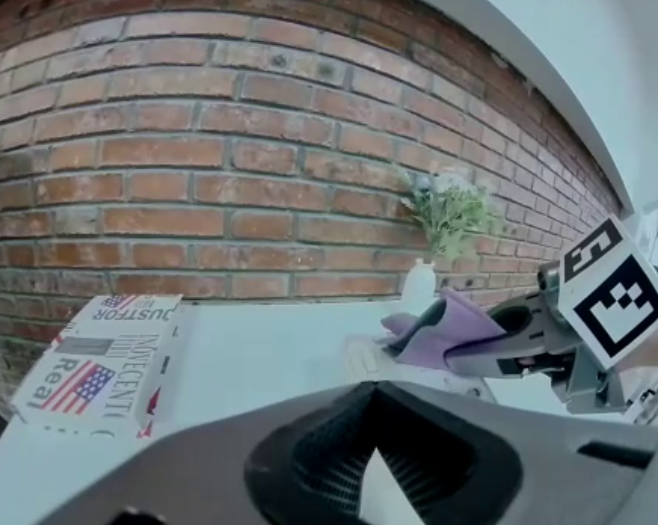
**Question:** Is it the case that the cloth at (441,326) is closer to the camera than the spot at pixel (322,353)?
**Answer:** Yes.

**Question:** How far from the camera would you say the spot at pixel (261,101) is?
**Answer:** The range from the camera to the spot at pixel (261,101) is 34.7 centimeters.

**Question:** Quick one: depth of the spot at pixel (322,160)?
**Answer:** Relative to the camera, the spot at pixel (322,160) sits at a depth of 40.3 centimeters.

